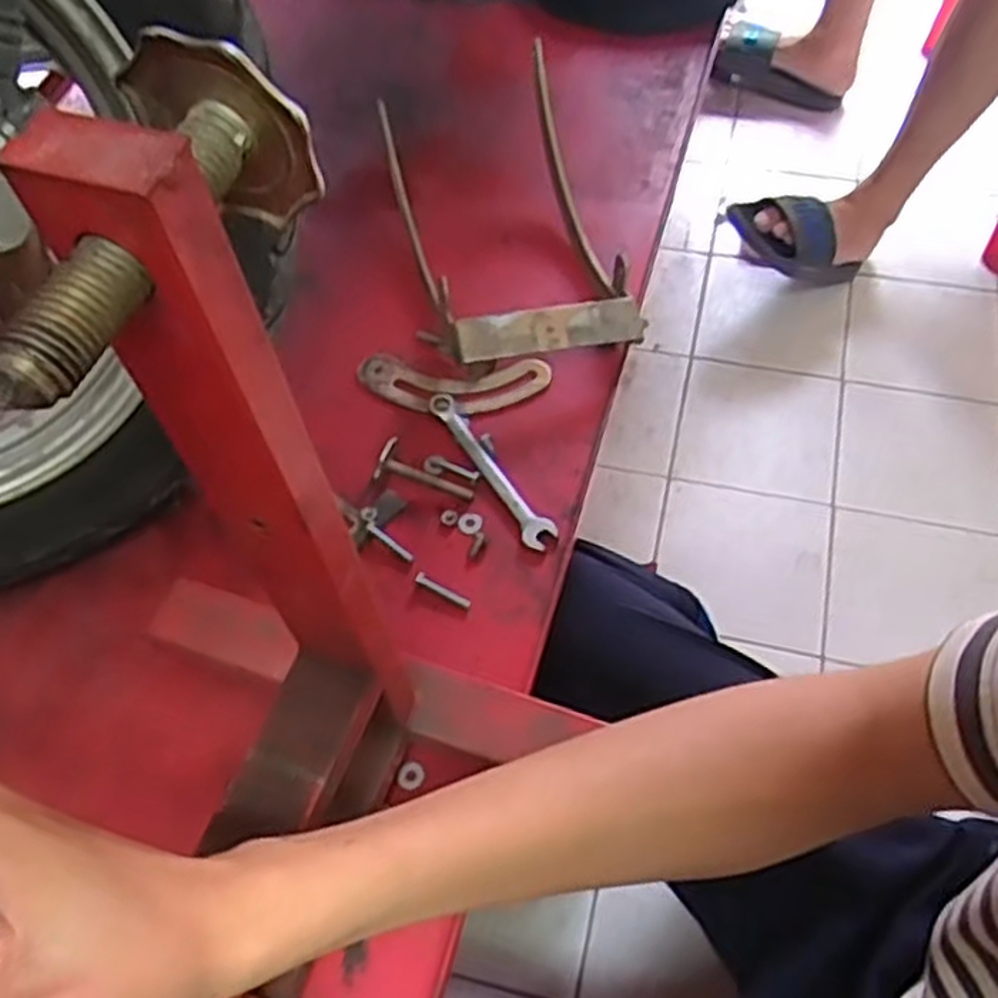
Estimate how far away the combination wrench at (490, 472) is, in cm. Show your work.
Opposite edges: (429, 402), (546, 547)
Real size across the view ≈ 12.0 cm
Size in pixels = √((546 − 429)² + (547 − 402)²) = 186 px
Focal length ≈ 930 px
Depth = focal length × real size ÷ size in pixels = 930 × 12.0 ÷ 186 = 60.0 cm
